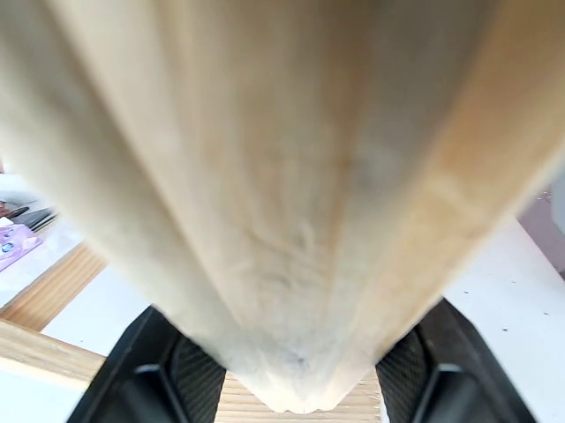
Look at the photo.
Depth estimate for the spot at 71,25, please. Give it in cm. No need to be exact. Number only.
4
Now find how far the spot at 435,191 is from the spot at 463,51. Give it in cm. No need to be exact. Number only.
2
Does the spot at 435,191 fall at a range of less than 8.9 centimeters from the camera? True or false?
True.
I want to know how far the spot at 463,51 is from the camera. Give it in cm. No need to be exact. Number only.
3
